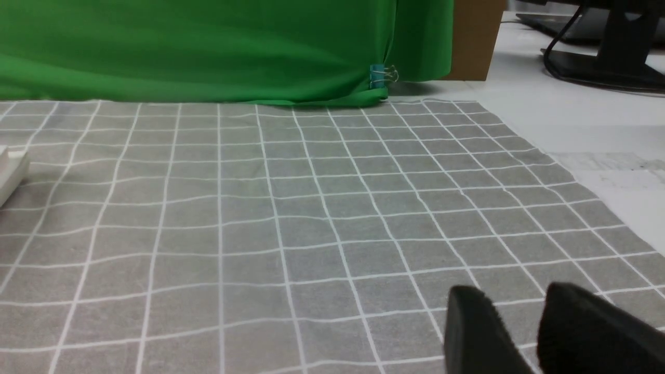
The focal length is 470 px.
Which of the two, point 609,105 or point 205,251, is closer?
point 205,251

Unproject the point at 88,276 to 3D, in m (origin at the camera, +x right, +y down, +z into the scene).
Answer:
(-0.165, 0.052, 0.307)

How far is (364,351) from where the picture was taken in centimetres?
27.6

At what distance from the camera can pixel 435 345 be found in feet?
0.936

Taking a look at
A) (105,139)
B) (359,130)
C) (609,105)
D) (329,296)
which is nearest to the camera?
(329,296)

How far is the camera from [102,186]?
39.5 cm

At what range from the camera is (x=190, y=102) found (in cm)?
56.2

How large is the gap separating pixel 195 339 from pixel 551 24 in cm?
103.9

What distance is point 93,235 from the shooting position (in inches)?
13.44

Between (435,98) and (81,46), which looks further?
(435,98)

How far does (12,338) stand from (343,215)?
0.769ft

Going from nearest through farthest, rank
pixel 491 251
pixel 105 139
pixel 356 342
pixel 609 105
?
pixel 356 342, pixel 491 251, pixel 105 139, pixel 609 105

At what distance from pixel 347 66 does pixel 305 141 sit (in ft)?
0.449

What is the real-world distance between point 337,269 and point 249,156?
181 millimetres

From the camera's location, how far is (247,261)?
0.334 metres

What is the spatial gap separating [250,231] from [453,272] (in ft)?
0.511

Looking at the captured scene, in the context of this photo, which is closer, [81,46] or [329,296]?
[329,296]

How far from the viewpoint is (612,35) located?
0.726 m

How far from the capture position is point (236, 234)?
35.9 cm

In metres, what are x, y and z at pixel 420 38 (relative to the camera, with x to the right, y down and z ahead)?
(0.100, -0.202, 0.609)

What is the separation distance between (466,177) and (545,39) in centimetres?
70.5

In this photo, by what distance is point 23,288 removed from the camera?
293 mm

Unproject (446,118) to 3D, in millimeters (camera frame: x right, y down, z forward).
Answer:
(130, -97, 593)
